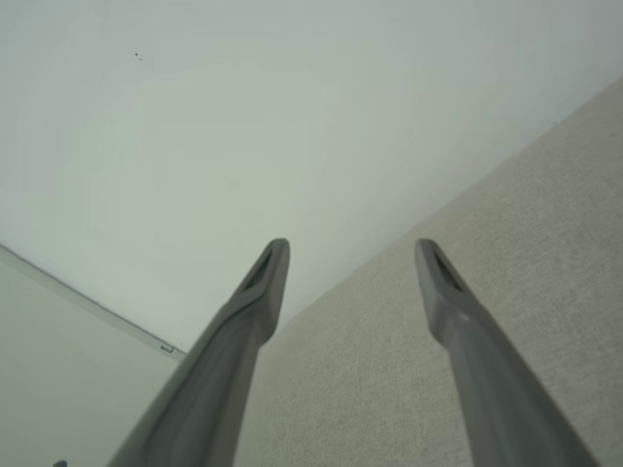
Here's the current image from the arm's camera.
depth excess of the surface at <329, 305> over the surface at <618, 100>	227 mm
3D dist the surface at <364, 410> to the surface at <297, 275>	515 mm
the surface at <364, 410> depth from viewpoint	282 mm
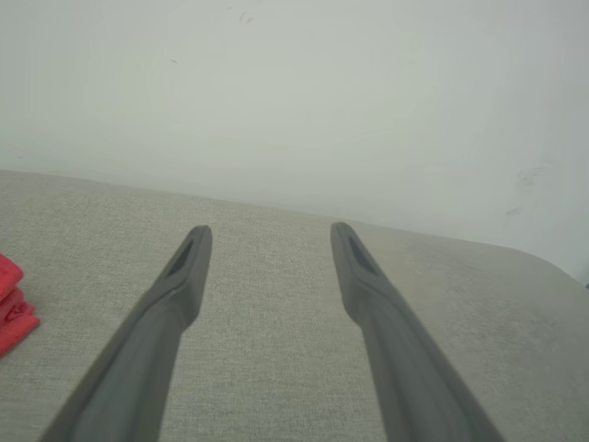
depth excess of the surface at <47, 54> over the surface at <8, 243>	192 mm
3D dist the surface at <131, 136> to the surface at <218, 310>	438 mm
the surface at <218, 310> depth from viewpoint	266 mm
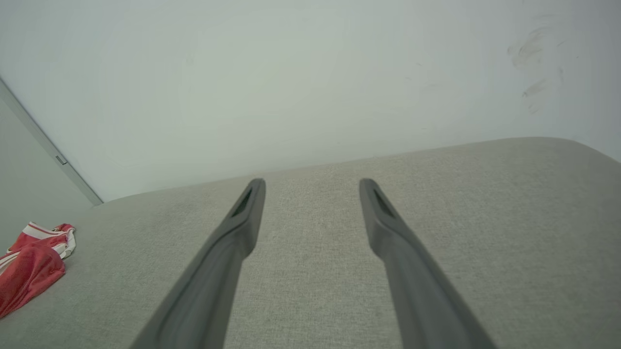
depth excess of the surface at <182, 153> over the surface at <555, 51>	278 mm
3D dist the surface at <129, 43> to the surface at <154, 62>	74 mm
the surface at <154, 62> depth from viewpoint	594 mm
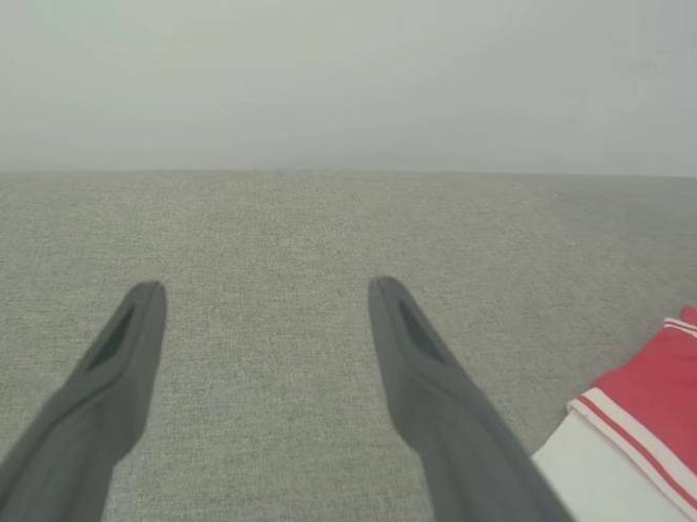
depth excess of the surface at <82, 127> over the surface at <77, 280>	265 mm
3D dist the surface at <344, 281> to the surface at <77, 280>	163 mm
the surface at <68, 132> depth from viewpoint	557 mm
